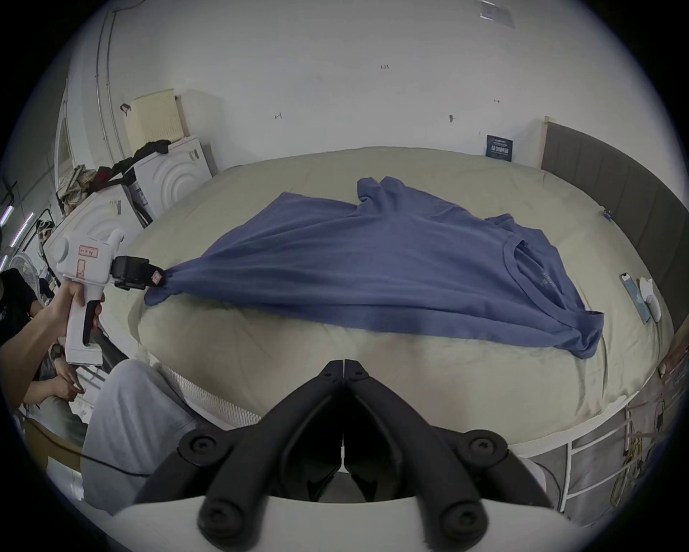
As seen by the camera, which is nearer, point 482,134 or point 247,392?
point 247,392

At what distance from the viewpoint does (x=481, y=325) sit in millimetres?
181

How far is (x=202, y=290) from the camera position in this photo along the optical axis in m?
0.247

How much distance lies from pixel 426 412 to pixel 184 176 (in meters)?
1.535

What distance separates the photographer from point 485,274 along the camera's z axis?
218 mm

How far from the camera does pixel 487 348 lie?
0.170 meters

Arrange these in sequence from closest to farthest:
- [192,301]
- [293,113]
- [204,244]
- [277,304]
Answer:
[277,304]
[192,301]
[204,244]
[293,113]

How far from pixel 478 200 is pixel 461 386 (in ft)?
1.364

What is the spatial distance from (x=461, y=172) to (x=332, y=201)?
1.512 ft

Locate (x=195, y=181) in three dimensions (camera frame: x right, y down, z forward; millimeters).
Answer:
(-997, -632, 1028)

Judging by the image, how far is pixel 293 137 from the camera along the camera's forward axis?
1.025 metres

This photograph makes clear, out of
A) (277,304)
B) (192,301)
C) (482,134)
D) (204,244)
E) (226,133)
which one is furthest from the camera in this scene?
(226,133)

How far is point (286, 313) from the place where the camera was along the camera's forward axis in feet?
0.749

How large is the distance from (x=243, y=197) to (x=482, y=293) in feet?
2.152

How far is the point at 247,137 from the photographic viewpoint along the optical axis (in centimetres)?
105.1

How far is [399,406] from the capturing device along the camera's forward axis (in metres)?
0.065

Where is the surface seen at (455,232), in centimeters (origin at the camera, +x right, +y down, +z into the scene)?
(16.5, -6.5, 27.0)

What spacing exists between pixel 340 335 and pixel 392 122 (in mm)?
1133

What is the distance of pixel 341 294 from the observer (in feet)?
0.735

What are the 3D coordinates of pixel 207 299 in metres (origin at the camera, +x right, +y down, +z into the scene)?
(-0.203, 0.035, 0.259)

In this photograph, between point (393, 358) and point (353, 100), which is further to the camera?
point (353, 100)

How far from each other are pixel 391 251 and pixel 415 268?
0.041 m

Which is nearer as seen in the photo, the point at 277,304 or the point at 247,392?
the point at 247,392
